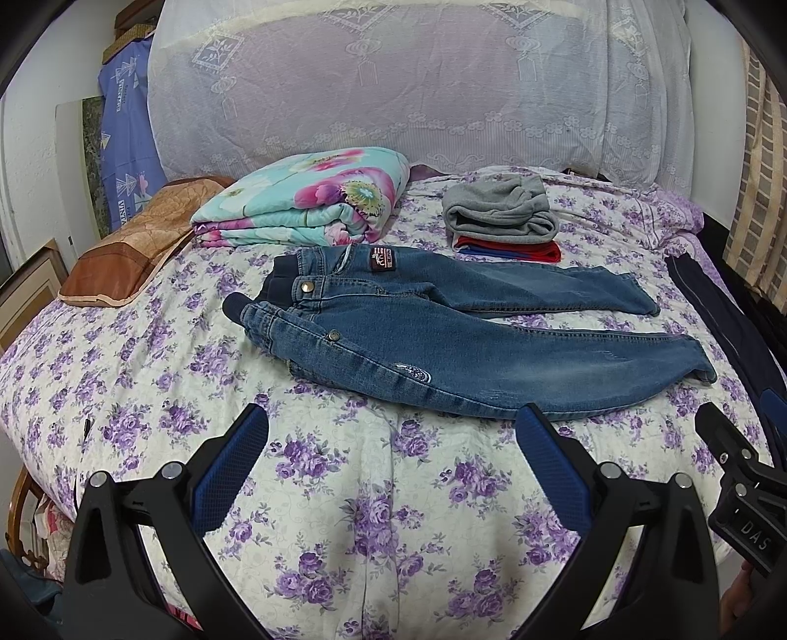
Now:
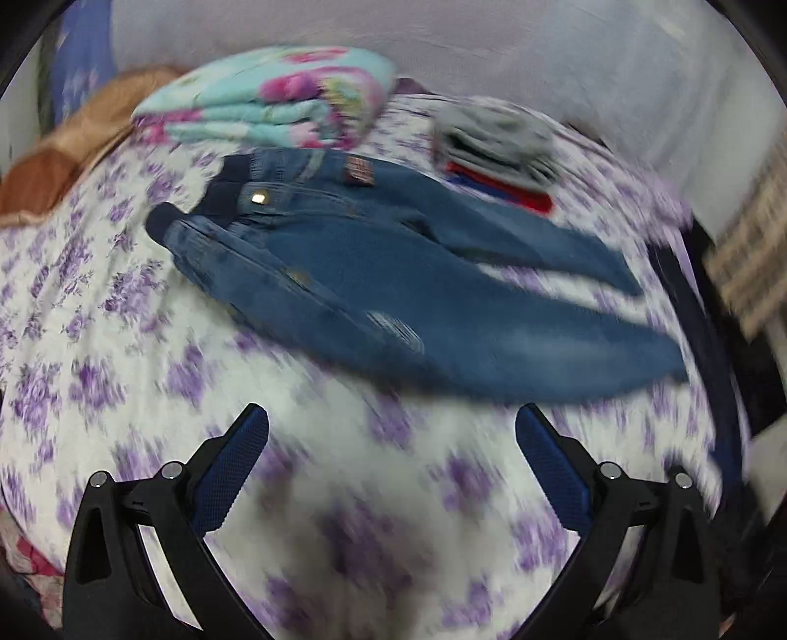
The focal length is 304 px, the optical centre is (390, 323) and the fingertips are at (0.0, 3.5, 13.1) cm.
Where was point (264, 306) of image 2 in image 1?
[312, 359]
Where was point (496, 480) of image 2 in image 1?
[501, 481]
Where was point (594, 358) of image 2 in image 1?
[598, 374]
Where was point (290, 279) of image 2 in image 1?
[329, 344]
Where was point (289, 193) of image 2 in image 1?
[329, 282]
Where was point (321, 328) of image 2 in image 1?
[354, 373]
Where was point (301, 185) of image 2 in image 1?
[338, 275]
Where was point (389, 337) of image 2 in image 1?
[407, 378]
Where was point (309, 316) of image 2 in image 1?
[344, 365]
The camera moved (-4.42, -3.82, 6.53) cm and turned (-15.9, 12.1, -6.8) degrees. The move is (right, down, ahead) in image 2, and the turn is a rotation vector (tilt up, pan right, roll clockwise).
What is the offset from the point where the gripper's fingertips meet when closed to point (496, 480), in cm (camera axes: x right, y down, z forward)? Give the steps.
In image 1: (501, 481)
Lens distortion: significant, but it mostly cancels in the depth
Without the rotation = (501, 481) rotated by (15.9, -12.1, 6.8) degrees = (413, 387)
Parallax in y = 387 - 480 = -93 px
Pixels from centre = 387 - 323 = 64 px
Depth = (focal length * move down - pixels from centre * move ahead) / parallax = (304 * (-3.82) - 64 * 6.53) / (-93) = (-1161.28 - 417.92) / (-93) = -1579.2 / (-93) = 17.0 cm
Right of the camera ~ 6.9 cm
Down from the camera ~ 10.2 cm
Offset = (right, down, depth) - fingertips = (6.9, 10.2, 17.0) - (0.0, 3.5, 13.1) = (6.9, 6.7, 3.9) cm
Between the fingers? no
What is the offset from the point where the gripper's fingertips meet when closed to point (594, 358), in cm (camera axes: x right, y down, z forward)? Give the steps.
In image 1: (598, 374)
Lens distortion: significant, but it mostly cancels in the depth
Without the rotation = (598, 374) rotated by (15.9, -12.1, 6.8) degrees = (510, 306)
Parallax in x = 510 - 594 = -84 px
Pixels from centre = 510 - 390 = 120 px
Depth = (focal length * move right - pixels from centre * move ahead) / parallax = (304 * (-4.42) - 120 * 6.53) / (-84) = (-1343.68 - 783.6) / (-84) = -2127.28 / (-84) = 25.3 cm
Right of the camera ~ 20.5 cm
Down from the camera ~ 3.5 cm
Offset = (right, down, depth) - fingertips = (20.5, 3.5, 25.3) - (0.0, 3.5, 13.1) = (20.5, 0.0, 12.2) cm
Between the fingers? no
